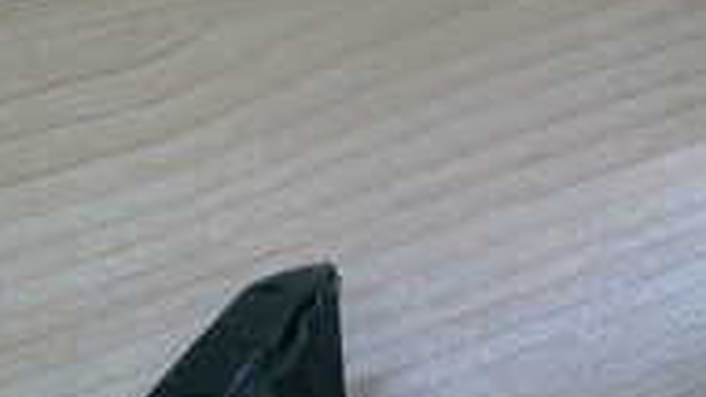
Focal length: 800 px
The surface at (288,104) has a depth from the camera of 141mm.
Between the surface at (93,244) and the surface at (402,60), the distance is 58mm.
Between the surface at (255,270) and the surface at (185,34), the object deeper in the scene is the surface at (185,34).
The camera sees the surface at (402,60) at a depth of 143mm.
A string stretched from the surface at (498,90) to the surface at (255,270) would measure 50mm.
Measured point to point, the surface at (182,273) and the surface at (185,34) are 50mm apart.
